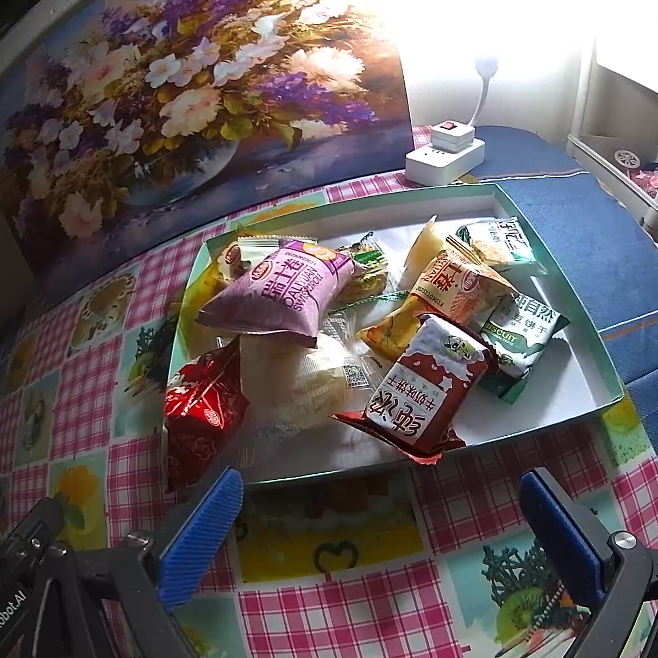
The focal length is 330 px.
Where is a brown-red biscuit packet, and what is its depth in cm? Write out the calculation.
Location: (428, 389)
Endpoints: (391, 444), (455, 325)
Size in pixels = √((455 - 391)² + (444 - 325)²) = 135 px
True size ≈ 6.8 cm
Depth = focal length · true size / size in pixels = 330 · 6.8 / 135 = 16.6 cm
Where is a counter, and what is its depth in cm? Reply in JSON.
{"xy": [350, 628], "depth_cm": 14.7}
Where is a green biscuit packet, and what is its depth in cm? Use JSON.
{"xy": [525, 335], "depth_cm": 19.3}
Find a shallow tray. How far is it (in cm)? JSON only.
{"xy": [578, 389], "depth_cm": 19.9}
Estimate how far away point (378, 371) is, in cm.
20.9
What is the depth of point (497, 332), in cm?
19.6
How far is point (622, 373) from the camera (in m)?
0.201
